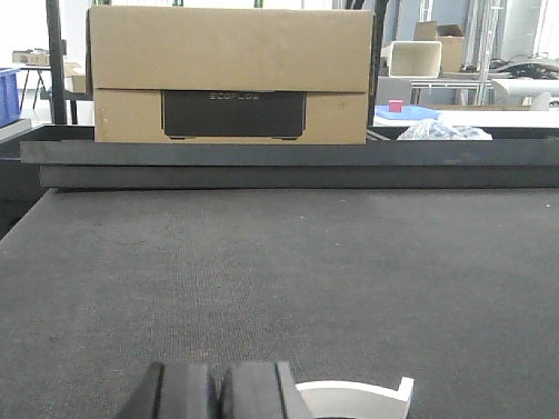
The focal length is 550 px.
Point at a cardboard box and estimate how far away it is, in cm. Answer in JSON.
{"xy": [286, 72], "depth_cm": 90.5}
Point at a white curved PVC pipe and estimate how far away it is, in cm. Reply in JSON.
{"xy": [328, 399], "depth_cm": 35.8}
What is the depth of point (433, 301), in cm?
53.4
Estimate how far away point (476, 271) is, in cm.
60.7
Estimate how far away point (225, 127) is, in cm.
92.3
